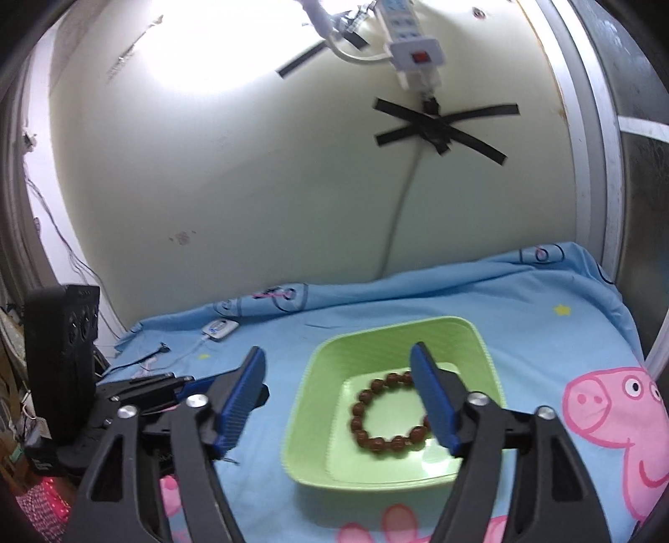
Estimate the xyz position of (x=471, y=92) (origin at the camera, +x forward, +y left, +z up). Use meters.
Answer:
(0.251, -0.194, 0.277)

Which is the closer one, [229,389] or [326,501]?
[229,389]

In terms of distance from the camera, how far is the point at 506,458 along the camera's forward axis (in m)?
0.137

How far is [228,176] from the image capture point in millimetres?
383

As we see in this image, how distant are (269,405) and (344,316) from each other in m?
0.175

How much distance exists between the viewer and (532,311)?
0.265 metres

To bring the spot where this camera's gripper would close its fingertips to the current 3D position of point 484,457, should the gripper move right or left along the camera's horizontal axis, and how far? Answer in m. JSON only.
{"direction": "right", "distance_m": 0.037}

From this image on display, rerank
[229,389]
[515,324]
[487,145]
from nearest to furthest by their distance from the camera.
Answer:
[229,389] < [515,324] < [487,145]

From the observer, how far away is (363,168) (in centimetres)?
34.6

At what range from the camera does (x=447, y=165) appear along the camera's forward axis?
31.8 centimetres

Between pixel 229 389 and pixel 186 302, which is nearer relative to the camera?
pixel 229 389

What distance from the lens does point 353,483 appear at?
157 millimetres

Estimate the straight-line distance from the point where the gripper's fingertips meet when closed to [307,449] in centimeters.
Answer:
12.4

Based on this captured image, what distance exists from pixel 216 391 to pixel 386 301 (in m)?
0.319

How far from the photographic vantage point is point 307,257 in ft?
1.430

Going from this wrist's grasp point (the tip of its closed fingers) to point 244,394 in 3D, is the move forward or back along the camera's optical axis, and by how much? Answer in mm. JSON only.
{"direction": "back", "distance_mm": 41}

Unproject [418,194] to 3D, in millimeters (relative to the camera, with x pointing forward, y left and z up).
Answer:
(349, -121, 135)

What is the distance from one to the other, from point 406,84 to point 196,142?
0.355m

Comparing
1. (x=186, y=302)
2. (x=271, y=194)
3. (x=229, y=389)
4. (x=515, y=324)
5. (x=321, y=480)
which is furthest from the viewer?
(x=186, y=302)

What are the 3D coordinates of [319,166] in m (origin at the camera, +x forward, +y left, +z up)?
(0.355, 0.025, 0.178)

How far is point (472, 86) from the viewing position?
246 mm

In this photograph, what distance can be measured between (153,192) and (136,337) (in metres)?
0.474

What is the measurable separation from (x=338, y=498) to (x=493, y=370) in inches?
6.61

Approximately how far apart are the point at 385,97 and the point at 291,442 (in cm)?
42.0

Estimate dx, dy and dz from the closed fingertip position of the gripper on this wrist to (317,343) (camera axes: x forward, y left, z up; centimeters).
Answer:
(24.3, 2.8, -4.9)

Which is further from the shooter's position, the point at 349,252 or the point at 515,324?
the point at 349,252

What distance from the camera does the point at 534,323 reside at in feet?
0.812
